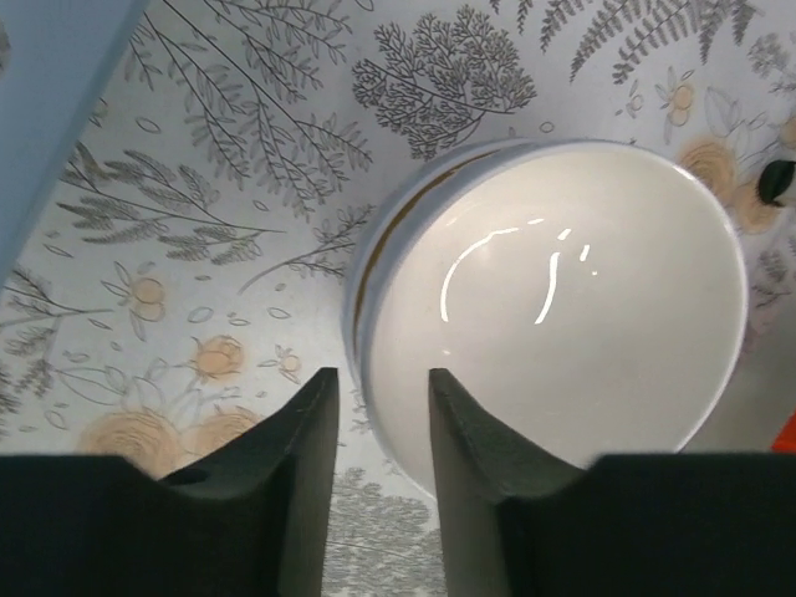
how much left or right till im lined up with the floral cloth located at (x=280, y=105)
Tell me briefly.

Probably 4.0 cm to the left.

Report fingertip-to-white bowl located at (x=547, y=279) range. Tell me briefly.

7.1 cm from the fingertips.

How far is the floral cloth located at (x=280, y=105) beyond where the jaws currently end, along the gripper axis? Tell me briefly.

That'd be 10.2 cm.

